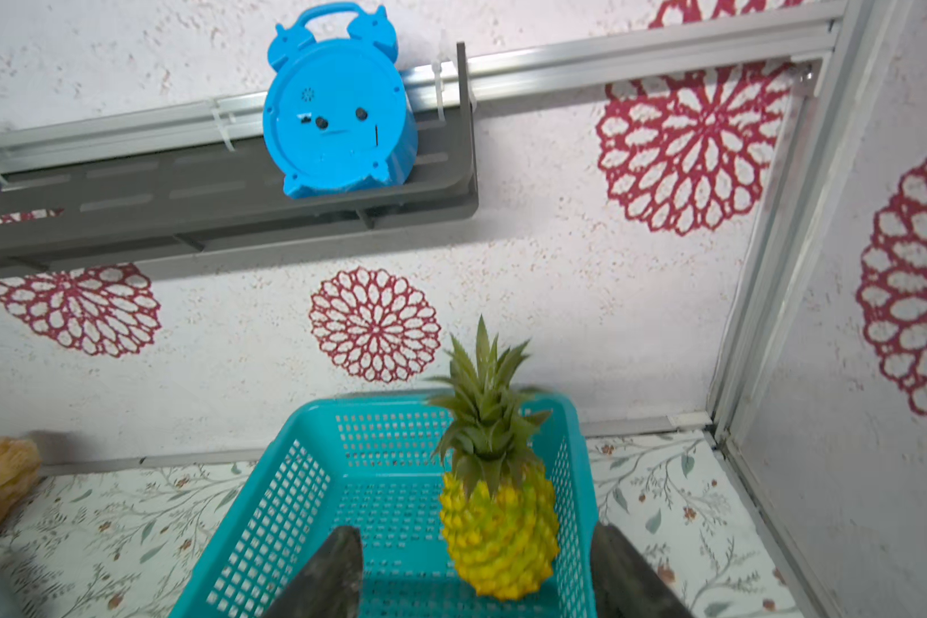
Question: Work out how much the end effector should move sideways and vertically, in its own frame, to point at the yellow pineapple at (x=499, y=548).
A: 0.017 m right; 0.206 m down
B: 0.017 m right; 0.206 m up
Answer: A: 0.017 m right; 0.206 m down

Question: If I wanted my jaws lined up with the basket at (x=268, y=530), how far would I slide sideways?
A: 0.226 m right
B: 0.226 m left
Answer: B: 0.226 m left

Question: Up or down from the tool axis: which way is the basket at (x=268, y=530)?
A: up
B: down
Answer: B: down

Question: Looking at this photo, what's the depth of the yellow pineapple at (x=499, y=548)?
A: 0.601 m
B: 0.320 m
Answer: B: 0.320 m

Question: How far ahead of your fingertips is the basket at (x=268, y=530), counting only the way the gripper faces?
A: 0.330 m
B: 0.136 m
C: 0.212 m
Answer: C: 0.212 m

